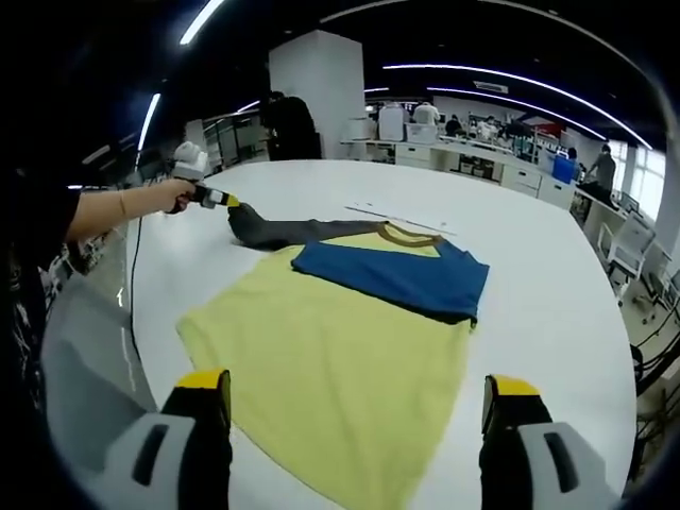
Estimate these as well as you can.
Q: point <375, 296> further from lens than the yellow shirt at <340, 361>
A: Yes.
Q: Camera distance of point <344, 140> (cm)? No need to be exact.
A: The z-distance from the camera to point <344, 140> is 246 centimeters.
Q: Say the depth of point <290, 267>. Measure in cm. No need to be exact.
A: Looking through the camera, point <290, 267> is about 37 centimeters away.
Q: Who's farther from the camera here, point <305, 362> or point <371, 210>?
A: Between point <371, 210> and point <305, 362>, the one that lies farther from the camera is point <371, 210>.
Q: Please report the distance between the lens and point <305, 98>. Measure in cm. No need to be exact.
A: Point <305, 98> is at a depth of 223 centimeters.
